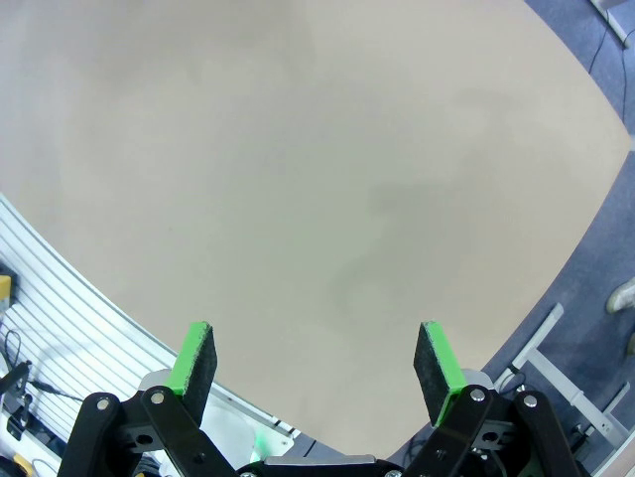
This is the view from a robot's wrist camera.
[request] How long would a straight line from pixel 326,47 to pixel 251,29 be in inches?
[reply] roughly 3 inches
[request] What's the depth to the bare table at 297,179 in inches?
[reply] roughly 14 inches
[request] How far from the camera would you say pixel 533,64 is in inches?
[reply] roughly 13 inches
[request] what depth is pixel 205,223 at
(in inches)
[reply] roughly 14 inches
